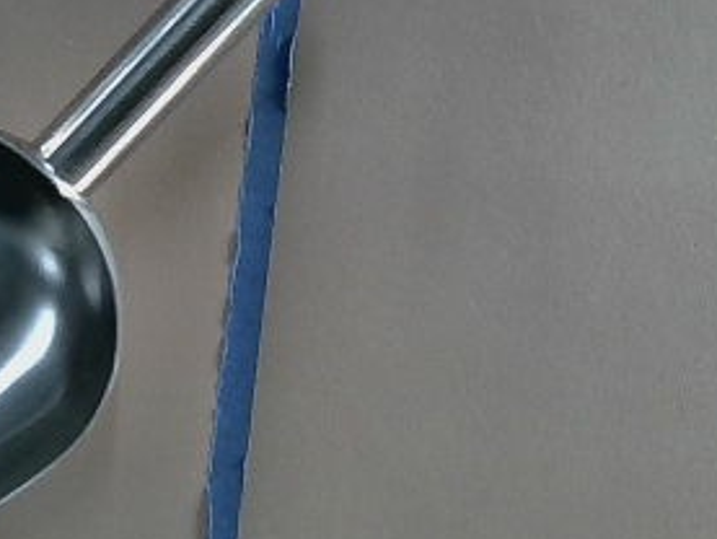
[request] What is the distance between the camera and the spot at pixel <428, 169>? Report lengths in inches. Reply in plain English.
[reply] The spot at pixel <428, 169> sits 13.2 in from the camera.
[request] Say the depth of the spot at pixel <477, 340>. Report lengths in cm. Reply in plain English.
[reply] The spot at pixel <477, 340> appears at a camera distance of 34.2 cm.
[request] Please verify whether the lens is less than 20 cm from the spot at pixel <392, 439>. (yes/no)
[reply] No.
